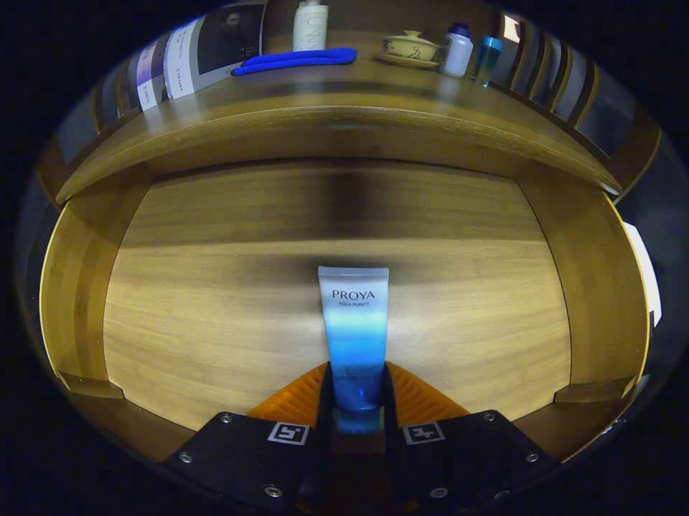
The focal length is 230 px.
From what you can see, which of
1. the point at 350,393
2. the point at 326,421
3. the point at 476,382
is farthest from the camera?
the point at 476,382

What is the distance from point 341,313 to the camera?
13.3 cm

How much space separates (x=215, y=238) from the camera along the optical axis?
0.17 m

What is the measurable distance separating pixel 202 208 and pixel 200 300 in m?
0.10

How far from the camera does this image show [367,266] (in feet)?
0.54

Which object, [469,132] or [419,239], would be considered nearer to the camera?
[469,132]

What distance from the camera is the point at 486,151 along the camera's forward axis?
0.596 ft

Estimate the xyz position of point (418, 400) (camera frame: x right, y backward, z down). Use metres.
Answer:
(0.033, -0.084, 0.074)

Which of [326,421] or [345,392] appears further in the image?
[345,392]

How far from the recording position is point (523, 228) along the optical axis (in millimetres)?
190

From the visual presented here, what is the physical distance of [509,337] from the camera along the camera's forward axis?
145mm

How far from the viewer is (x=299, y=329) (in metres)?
0.14

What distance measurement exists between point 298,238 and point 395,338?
10.7 centimetres

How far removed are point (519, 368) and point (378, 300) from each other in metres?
0.14

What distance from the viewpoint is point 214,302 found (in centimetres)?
14.8

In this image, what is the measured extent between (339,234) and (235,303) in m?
0.10

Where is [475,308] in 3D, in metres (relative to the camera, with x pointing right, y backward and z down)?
(0.099, -0.155, 0.043)

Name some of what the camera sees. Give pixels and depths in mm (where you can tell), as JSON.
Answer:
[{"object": "teal bottle", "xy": [486, 57]}, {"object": "open wooden drawer", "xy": [69, 287]}, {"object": "saucer", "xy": [408, 62]}, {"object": "dark cap", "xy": [461, 30]}, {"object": "white-and-blue squeeze tube", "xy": [354, 322], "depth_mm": 131}, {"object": "white bottle", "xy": [311, 25]}]
